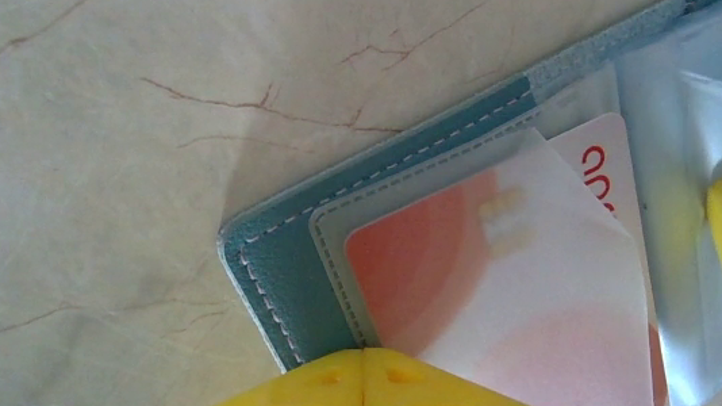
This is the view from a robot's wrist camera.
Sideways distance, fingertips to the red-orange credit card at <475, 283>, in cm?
right: 1.9
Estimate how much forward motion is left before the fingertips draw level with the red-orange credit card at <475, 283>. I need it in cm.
0.6
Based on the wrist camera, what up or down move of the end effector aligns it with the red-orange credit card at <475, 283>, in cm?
up: 1.6
